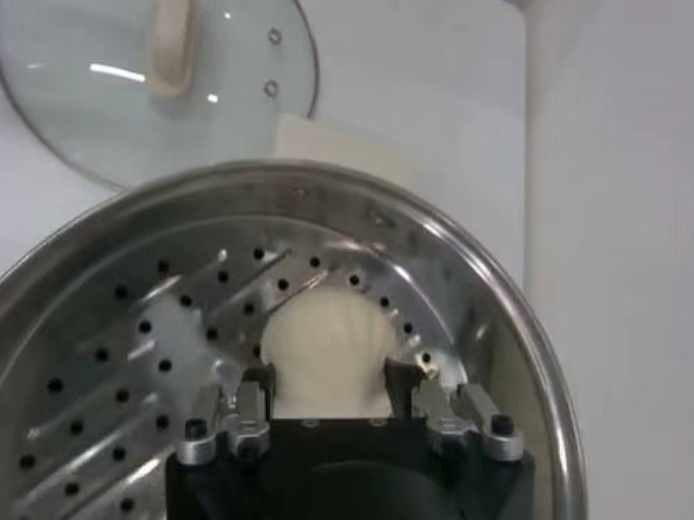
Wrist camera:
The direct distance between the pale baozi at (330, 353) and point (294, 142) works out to 28 cm.
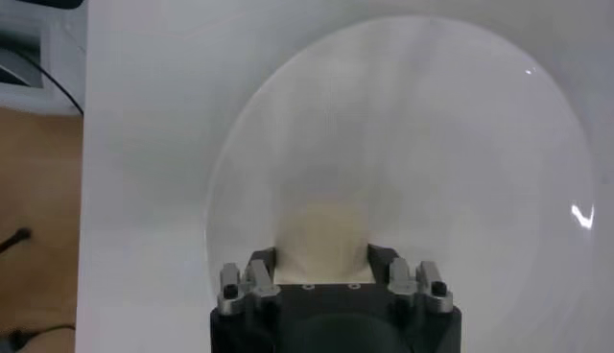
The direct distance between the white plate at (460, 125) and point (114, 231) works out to 28 cm.
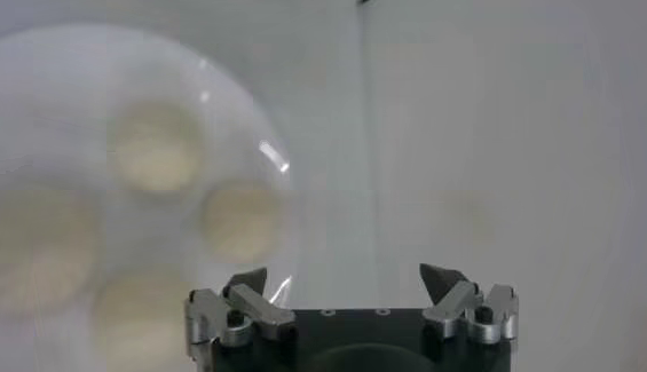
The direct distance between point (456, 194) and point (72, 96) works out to 43 cm.
